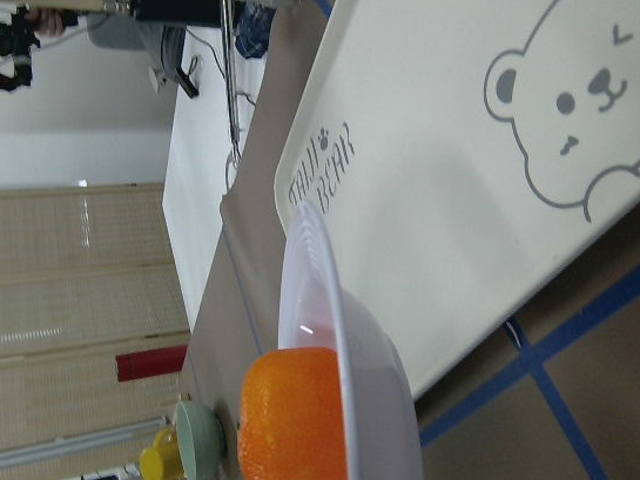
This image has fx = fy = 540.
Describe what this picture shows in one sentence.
A tilted close-up view of a tabletop marked with blue lines shows an orange fruit by a white curved object, a white tray with a cartoon bear on it, and a green bowl and a yellow cup near the edge.
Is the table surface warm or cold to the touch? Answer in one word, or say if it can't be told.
Unknown
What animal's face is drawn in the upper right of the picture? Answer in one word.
Bear
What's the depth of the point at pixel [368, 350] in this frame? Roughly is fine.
179 mm
